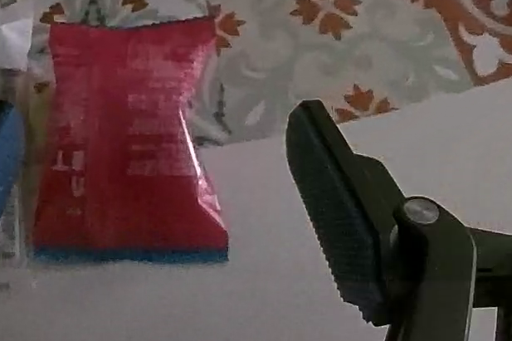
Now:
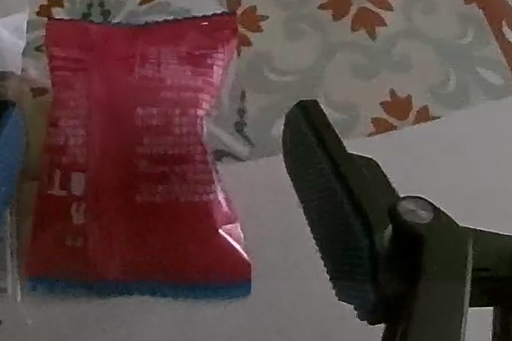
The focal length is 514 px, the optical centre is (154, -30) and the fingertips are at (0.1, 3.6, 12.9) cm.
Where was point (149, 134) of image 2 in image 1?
[138, 117]
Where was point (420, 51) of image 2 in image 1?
[381, 51]
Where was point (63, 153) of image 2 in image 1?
[65, 135]
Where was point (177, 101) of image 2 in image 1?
[162, 90]
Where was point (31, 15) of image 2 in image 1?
[35, 21]
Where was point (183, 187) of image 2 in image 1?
[167, 163]
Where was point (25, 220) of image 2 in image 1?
[30, 197]
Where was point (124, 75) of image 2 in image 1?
[117, 68]
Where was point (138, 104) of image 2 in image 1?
[129, 92]
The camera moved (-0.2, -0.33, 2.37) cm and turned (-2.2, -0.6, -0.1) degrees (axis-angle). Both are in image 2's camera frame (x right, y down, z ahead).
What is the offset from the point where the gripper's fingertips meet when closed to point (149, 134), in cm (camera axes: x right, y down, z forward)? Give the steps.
Match in image 1: (138, 117)
Lens distortion: small
Without the rotation = (138, 117) rotated by (2.2, 0.6, 0.1) degrees = (143, 96)
Disparity in y = 96 - 134 = -38 px
Pixels from centre = 96 - (-30) = 126 px
Depth = (focal length × move down - pixels from centre × move ahead) / disparity = (514 × (-0.33) - 126 × 2.37) / (-38) = (-169.62 - 298.62) / (-38) = -468.24 / (-38) = 12.3 cm
Right of the camera ≈ -0.1 cm
Down from the camera ≈ 4.1 cm
From the fingertips = (right, down, depth) - fingertips = (-0.1, 4.1, 12.3) - (0.1, 3.6, 12.9) = (-0.2, 0.5, -0.6) cm
Between the fingers? yes
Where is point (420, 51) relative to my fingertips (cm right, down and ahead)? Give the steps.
Match in image 1: (381, 51)
Lens distortion: too large to triangulate
Depth by eye ≈ 15.1 cm
Right of the camera ≈ 8.7 cm
Down from the camera ≈ 2.7 cm
From the fingertips = (right, down, depth) - fingertips = (8.7, 2.7, 15.1) - (0.1, 3.6, 12.9) = (8.6, -0.9, 2.2) cm
Between the fingers? no
